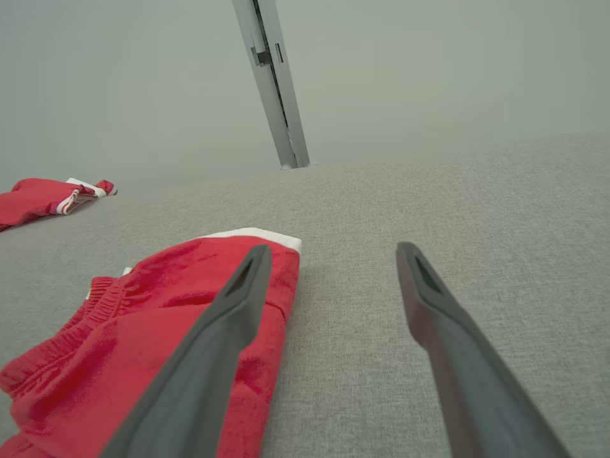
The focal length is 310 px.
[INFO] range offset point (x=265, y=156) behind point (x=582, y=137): 16 inches
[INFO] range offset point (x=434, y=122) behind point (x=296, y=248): 17 inches
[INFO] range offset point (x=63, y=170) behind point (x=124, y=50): 8 inches
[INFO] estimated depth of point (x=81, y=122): 31 inches
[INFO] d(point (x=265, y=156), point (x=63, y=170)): 22 inches
